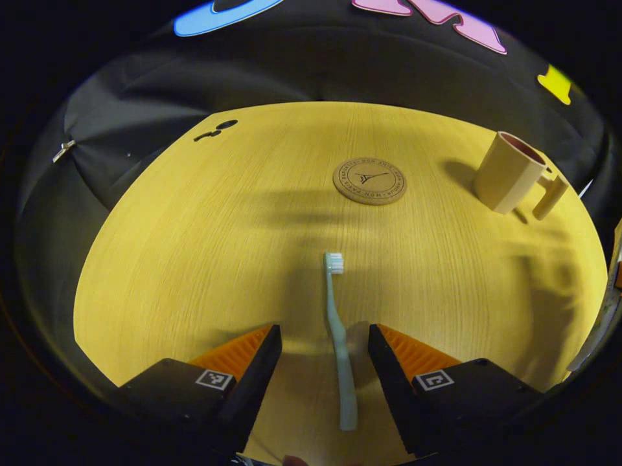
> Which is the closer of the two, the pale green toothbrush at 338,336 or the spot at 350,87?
pale green toothbrush at 338,336
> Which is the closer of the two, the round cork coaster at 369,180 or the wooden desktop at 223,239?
wooden desktop
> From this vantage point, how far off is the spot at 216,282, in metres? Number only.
0.178
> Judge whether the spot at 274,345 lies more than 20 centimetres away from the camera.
no
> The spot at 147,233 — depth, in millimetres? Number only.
222
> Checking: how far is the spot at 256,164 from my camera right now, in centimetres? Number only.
28.4
